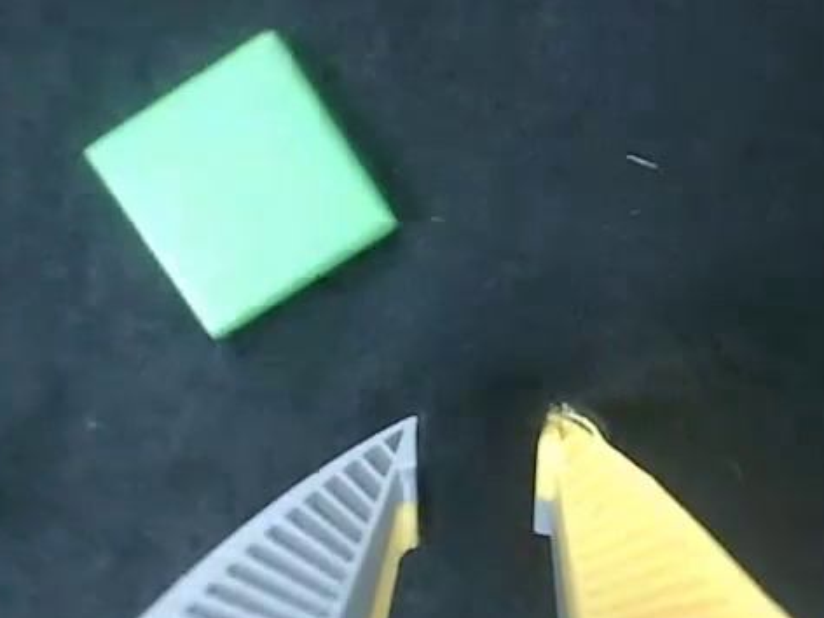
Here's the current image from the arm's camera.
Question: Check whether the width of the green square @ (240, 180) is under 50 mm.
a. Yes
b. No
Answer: a. Yes

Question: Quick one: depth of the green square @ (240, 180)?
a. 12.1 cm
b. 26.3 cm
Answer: a. 12.1 cm

